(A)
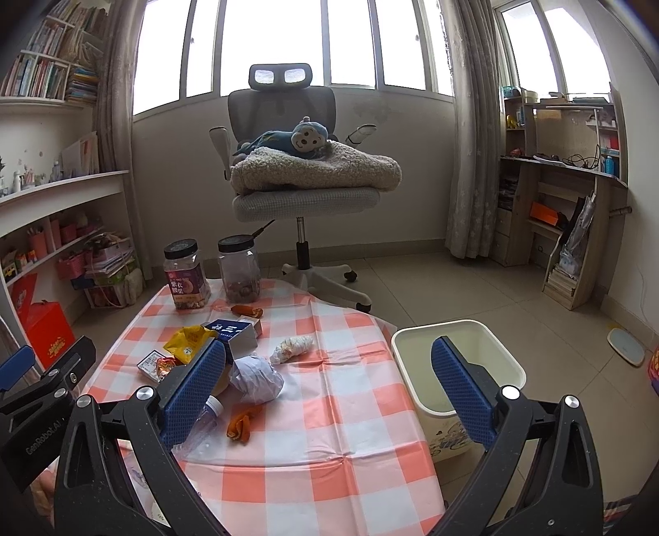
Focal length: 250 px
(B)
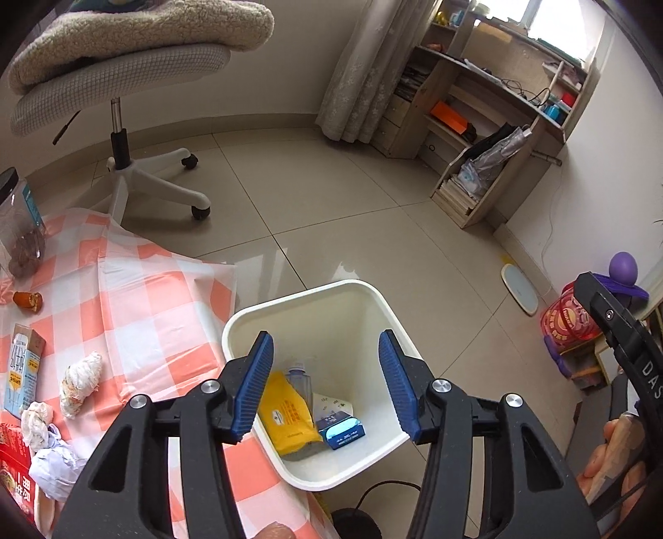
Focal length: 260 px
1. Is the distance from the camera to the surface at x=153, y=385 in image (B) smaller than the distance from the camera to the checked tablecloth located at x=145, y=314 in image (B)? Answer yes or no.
yes
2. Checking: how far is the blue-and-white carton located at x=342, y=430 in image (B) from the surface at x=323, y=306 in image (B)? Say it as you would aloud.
eighteen centimetres
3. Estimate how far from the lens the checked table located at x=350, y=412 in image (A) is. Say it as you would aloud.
thirty-three centimetres
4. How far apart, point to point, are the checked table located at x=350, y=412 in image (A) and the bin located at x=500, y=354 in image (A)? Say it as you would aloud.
thirty-two centimetres
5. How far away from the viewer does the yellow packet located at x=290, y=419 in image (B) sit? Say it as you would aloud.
thirty-four centimetres
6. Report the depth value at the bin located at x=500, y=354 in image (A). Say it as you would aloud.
forty centimetres
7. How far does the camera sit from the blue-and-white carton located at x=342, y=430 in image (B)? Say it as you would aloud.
thirty-two centimetres
